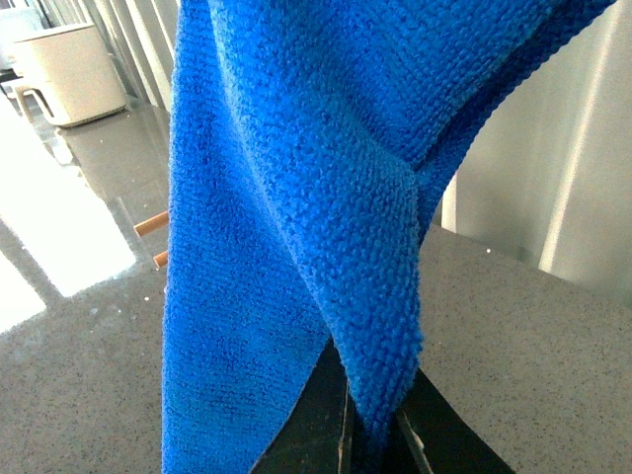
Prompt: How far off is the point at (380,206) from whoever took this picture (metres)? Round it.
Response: Roughly 0.07 metres.

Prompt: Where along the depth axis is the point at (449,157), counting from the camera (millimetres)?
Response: Maybe 88 millimetres.

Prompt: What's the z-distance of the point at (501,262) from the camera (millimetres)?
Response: It's roughly 561 millimetres from the lens.

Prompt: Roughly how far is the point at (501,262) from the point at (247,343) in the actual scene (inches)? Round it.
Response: It's about 21 inches.

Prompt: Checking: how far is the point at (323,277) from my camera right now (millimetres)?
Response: I'd say 69 millimetres.

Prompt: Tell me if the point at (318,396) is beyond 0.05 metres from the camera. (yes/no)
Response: Yes.

